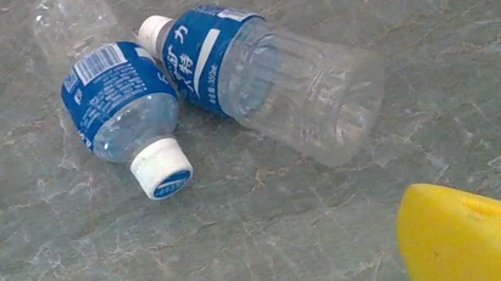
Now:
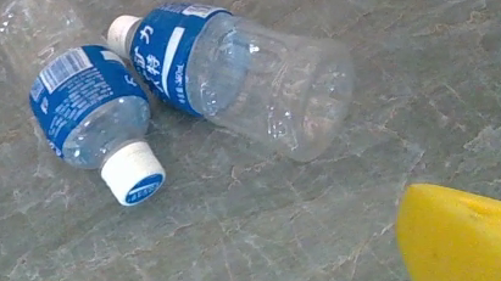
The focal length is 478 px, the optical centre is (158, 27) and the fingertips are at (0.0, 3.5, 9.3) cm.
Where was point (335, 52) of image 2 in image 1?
[368, 62]
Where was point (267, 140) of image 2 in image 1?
[298, 143]
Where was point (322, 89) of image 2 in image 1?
[353, 98]
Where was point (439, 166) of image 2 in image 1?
[463, 181]
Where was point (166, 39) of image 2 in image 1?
[201, 40]
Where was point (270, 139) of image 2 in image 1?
[300, 142]
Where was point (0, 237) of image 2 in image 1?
[23, 224]
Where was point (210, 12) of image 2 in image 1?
[245, 16]
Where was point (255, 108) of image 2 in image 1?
[287, 112]
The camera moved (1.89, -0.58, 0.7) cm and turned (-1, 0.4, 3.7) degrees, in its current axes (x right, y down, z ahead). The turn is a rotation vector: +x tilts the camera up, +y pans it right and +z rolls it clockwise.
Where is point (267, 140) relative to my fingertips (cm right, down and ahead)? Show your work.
Same point in image 1: (298, 143)
Lens distortion: small
With the camera's turn undone = (298, 143) rotated by (1, -0.4, -3.7) degrees = (301, 125)
Disparity in x = 301 - 267 = 34 px
Pixels from centre = 301 - 158 = 143 px
Depth = (focal length × move right - pixels from centre × move ahead) / disparity = (478 × 1.89 - 143 × 0.7) / 34 = (903.42 - 100.1) / 34 = 803.32 / 34 = 23.6 cm
Right of the camera = (x - centre x) × depth / focal length = (267 - 158) × 23.6 / 478 = 5.4 cm
Down from the camera = (y - centre y) × depth / focal length = (140 - 27) × 23.6 / 478 = 5.6 cm
From the fingertips = (right, down, depth) - fingertips = (5.4, 5.6, 23.6) - (0.0, 3.5, 9.3) = (5.4, 2.1, 14.3) cm
Between the fingers? no
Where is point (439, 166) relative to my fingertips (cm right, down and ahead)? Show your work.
Same point in image 1: (463, 181)
Lens distortion: small
With the camera's turn undone = (463, 181) rotated by (1, -0.4, -3.7) degrees = (466, 152)
Disparity in x = 466 - 439 = 27 px
Pixels from centre = 466 - 158 = 308 px
Depth = (focal length × move right - pixels from centre × move ahead) / disparity = (478 × 1.89 - 308 × 0.7) / 27 = (903.42 - 215.6) / 27 = 687.82 / 27 = 25.5 cm
Right of the camera ≈ 15.2 cm
Down from the camera ≈ 7.5 cm
From the fingertips = (right, down, depth) - fingertips = (15.2, 7.5, 25.5) - (0.0, 3.5, 9.3) = (15.2, 4.0, 16.2) cm
Between the fingers? no
